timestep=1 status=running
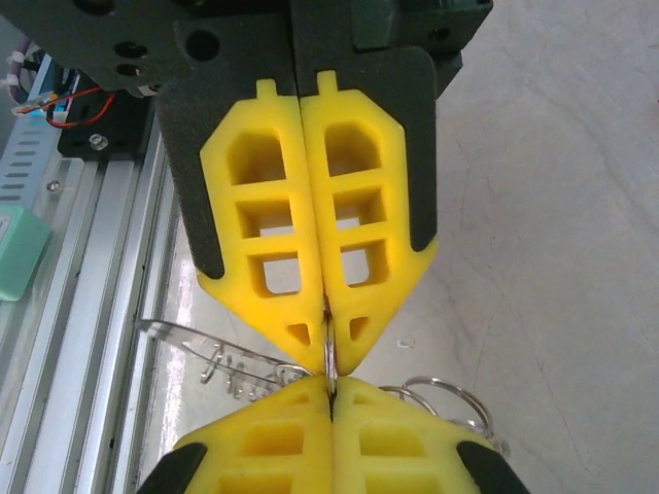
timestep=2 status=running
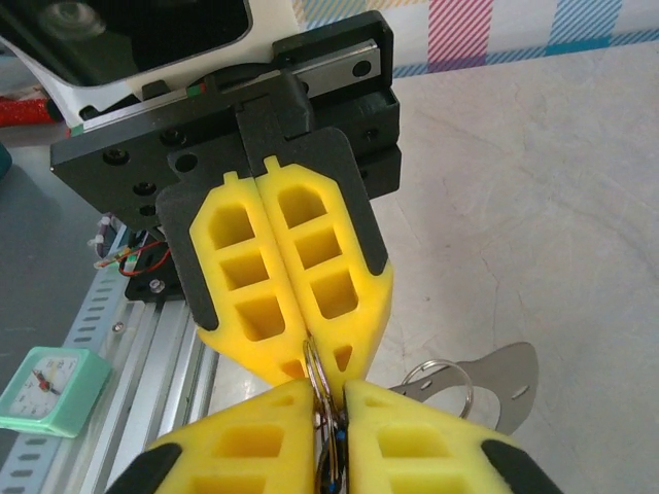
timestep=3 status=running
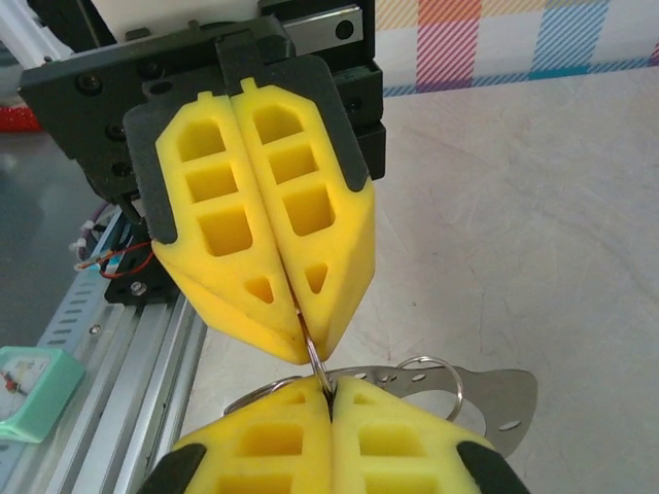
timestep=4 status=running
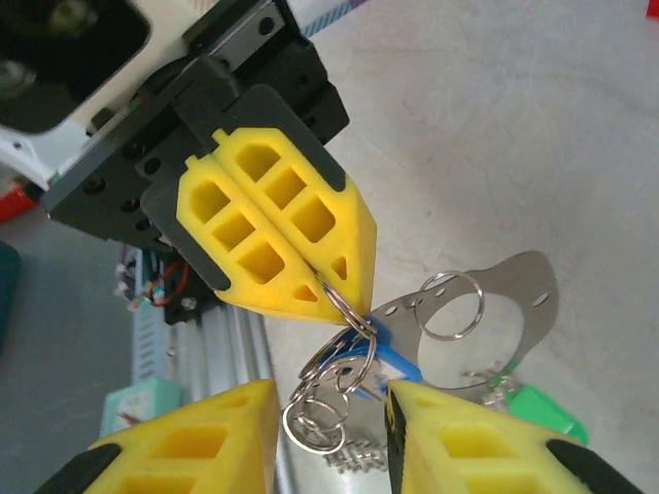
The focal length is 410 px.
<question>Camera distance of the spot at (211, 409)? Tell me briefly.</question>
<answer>Approximately 7.5 centimetres.</answer>
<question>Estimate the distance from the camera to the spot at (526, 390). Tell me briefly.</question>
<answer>The camera is 24.8 centimetres from the spot at (526, 390).</answer>
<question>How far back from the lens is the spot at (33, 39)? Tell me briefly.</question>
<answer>It's 8.6 centimetres away.</answer>
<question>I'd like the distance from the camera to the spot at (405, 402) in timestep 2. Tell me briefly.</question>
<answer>About 7.7 centimetres.</answer>
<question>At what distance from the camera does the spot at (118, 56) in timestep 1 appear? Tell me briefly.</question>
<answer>Roughly 8.4 centimetres.</answer>
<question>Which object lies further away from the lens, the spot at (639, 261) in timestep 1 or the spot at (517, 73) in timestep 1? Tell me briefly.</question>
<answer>The spot at (517, 73) in timestep 1, it's more distant.</answer>
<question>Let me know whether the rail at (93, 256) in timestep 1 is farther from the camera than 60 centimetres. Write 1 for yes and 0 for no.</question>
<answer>0</answer>
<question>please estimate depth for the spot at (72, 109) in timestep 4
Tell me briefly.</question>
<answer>Somewhere near 11.2 centimetres.</answer>
